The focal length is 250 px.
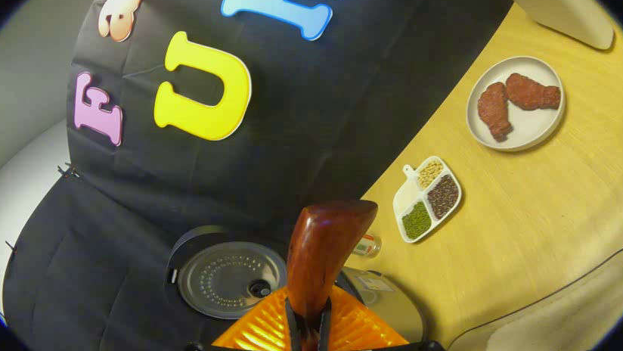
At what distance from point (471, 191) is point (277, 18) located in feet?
2.100

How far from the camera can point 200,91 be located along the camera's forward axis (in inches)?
25.12

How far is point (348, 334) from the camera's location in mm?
80

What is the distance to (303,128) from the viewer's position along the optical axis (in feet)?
2.233

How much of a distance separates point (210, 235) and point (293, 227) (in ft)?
1.892

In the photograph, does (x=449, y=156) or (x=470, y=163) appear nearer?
(x=470, y=163)

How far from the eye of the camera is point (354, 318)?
0.304 feet

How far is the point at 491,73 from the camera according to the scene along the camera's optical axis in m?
0.353

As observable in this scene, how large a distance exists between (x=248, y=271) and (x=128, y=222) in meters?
0.928

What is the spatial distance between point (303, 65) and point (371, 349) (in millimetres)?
653

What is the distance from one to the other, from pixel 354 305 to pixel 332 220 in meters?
0.063

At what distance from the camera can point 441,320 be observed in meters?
0.278

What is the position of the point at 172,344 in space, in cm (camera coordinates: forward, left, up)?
(57.8, 53.5, -72.9)

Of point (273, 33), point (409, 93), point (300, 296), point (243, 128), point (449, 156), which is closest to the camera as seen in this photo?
point (300, 296)

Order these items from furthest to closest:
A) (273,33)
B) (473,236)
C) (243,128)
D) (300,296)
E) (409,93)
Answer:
(243,128), (409,93), (273,33), (473,236), (300,296)

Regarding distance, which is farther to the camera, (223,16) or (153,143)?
(153,143)

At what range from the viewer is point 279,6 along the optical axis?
1.570 feet

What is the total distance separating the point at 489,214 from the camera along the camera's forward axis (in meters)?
0.306

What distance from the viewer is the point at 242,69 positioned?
0.578 m

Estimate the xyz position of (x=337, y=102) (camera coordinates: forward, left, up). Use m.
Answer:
(0.628, -0.071, 0.225)

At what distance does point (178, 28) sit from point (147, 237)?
3.193 ft

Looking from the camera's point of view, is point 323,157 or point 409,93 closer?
point 409,93

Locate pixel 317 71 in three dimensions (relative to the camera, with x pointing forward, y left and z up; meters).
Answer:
(0.584, -0.017, 0.311)
